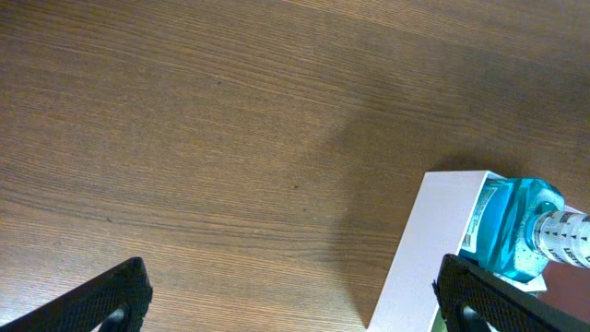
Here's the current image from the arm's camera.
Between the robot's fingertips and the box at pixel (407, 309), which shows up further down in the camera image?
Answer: the box at pixel (407, 309)
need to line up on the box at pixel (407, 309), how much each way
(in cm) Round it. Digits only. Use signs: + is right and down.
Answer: 11, 18
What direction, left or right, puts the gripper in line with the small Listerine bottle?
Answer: right
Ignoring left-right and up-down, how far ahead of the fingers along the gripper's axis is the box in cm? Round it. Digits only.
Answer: 12
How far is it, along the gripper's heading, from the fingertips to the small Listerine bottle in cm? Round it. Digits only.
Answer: 9
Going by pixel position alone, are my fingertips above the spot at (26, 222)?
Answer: no
